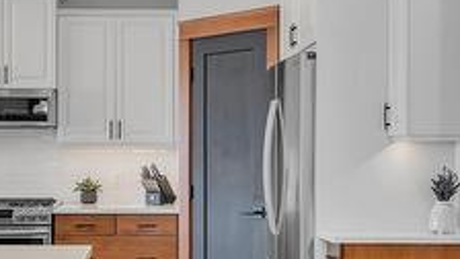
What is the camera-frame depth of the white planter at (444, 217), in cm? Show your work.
Opposite edges: (444, 201), (444, 234)
True size across the line of sight ≈ 16.3 cm
Apparent size = 234 − 201 = 33 px
Focal length ≈ 770 px
Depth = focal length × true size ÷ apparent size = 770 × 16.3 ÷ 33 = 380.3 cm
